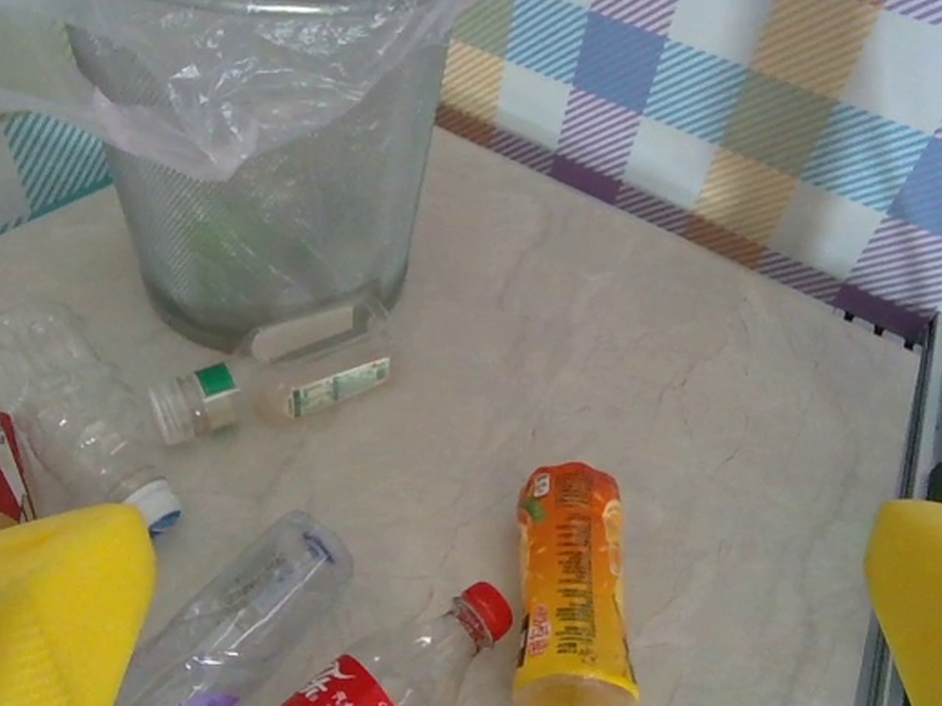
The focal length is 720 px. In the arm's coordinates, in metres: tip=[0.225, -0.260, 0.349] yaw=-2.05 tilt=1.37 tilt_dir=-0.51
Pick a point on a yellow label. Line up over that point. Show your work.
Yellow label: pixel (573, 579)
Where the gripper would land: below the picture
Error right in the picture ≈ 0.078 m
Error up in the picture ≈ 0.145 m
Picture right, in the arm's axes = (cos(yaw), sin(yaw)) = (cos(-2.05), sin(-2.05)) = (-0.461, -0.887)
Picture up, in the arm's axes = (-sin(yaw), cos(yaw)) = (0.887, -0.461)
Move = error right * picture right + error up * picture up = 0.078 * (-0.461, -0.887) + 0.145 * (0.887, -0.461) = (0.093, -0.136) m
Target = tip + move = (0.225, -0.260) + (0.093, -0.136) = (0.318, -0.396) m
Length of the move = sqrt(0.093^2 + (-0.136)^2) = 0.165 m
Lined up to begin with (within 0.02 m)? 0.165 >= 0.02, so no
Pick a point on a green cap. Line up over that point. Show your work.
Green cap: pixel (215, 381)
Where the gripper would land: below the picture
Error right in the picture ≈ -0.142 m
Error up in the picture ≈ 0.261 m
Picture right, in the arm's axes = (cos(yaw), sin(yaw)) = (cos(-2.05), sin(-2.05)) = (-0.461, -0.887)
Picture up, in the arm's axes = (-sin(yaw), cos(yaw)) = (0.887, -0.461)
Move = error right * picture right + error up * picture up = -0.142 * (-0.461, -0.887) + 0.261 * (0.887, -0.461) = (0.297, 0.006) m
Target = tip + move = (0.225, -0.260) + (0.297, 0.006) = (0.522, -0.254) m
Length of the move = sqrt(0.297^2 + 0.006^2) = 0.297 m
Lined up to begin with (within 0.02 m)? 0.297 >= 0.02, so no
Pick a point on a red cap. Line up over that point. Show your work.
Red cap: pixel (486, 612)
Where the gripper would land: below the picture
Error right in the picture ≈ 0.034 m
Error up in the picture ≈ 0.132 m
Picture right, in the arm's axes = (cos(yaw), sin(yaw)) = (cos(-2.05), sin(-2.05)) = (-0.461, -0.887)
Picture up, in the arm's axes = (-sin(yaw), cos(yaw)) = (0.887, -0.461)
Move = error right * picture right + error up * picture up = 0.034 * (-0.461, -0.887) + 0.132 * (0.887, -0.461) = (0.101, -0.091) m
Target = tip + move = (0.225, -0.260) + (0.101, -0.091) = (0.326, -0.351) m
Length of the move = sqrt(0.101^2 + (-0.091)^2) = 0.136 m
Lined up to begin with (within 0.02 m)? 0.136 >= 0.02, so no
